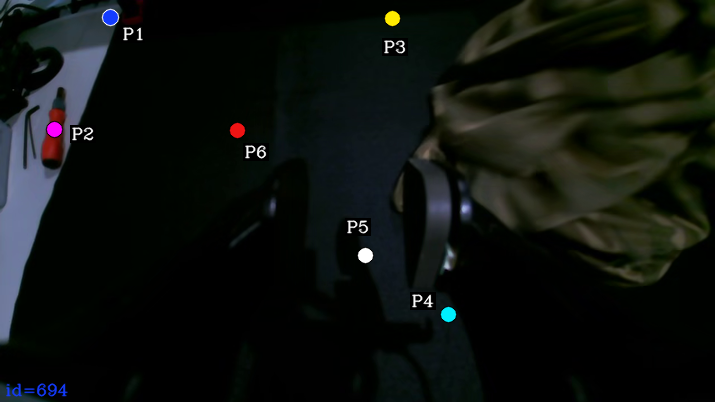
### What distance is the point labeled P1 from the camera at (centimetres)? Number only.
43.5

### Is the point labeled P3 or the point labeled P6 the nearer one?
point labeled P6

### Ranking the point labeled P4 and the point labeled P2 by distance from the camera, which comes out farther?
point labeled P2

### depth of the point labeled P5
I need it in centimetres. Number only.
25.2

